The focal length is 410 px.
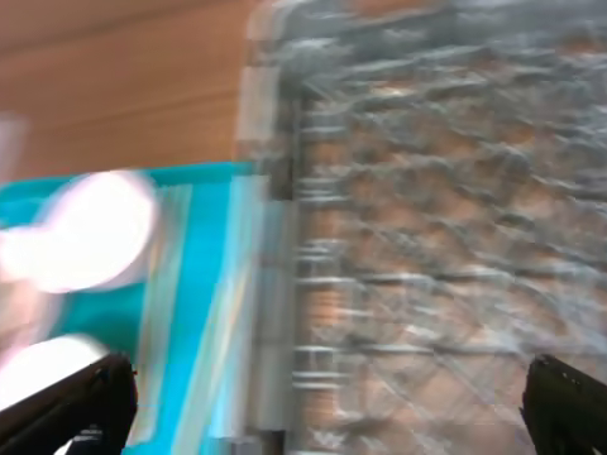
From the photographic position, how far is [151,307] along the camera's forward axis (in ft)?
1.305

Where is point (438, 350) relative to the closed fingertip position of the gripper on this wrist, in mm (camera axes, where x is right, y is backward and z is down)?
(90, -191, 53)

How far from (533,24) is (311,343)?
31.4 centimetres

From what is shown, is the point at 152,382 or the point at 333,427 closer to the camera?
the point at 333,427

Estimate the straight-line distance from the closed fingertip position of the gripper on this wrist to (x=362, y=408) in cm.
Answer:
22.2

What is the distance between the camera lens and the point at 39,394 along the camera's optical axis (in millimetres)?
73

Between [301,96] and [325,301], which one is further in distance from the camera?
[301,96]

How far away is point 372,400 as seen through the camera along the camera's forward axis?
0.291 meters

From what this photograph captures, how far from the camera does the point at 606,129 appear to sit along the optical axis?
29.1cm

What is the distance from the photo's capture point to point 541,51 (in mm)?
327

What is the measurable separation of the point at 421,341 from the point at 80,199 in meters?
0.355

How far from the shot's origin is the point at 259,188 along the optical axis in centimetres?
27.9

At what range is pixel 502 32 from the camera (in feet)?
1.095

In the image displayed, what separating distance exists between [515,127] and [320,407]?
0.266 metres

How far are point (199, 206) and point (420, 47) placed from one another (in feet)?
0.858

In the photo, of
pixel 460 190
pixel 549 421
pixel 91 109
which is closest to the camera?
pixel 549 421

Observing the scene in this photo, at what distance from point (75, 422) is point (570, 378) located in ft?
0.304

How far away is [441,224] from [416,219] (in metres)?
0.020

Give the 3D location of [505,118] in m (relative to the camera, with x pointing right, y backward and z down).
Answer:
(0.166, -0.325, -0.090)

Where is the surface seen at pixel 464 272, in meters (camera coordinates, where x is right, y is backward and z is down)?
(0.119, -0.296, 0.033)

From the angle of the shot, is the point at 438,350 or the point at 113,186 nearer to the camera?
the point at 438,350

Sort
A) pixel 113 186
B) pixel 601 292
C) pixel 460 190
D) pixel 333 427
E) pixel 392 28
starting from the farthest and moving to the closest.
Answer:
pixel 113 186
pixel 392 28
pixel 460 190
pixel 333 427
pixel 601 292

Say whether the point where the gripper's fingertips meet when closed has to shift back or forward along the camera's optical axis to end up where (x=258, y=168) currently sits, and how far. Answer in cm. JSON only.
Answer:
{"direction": "forward", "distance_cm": 19.0}

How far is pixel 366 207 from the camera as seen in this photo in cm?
34.5

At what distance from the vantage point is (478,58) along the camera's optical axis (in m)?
0.348

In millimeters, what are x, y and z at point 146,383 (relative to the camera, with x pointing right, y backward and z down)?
(-138, -369, 138)

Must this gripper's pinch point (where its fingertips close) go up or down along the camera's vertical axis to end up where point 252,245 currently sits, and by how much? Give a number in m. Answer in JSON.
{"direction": "up", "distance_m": 0.023}
